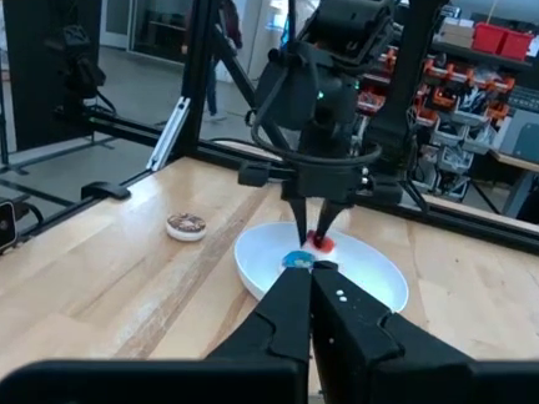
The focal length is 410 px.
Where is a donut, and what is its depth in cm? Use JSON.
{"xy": [185, 225], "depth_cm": 48.9}
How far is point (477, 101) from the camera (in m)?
2.010
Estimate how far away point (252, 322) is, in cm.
7.0
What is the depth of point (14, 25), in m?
2.180
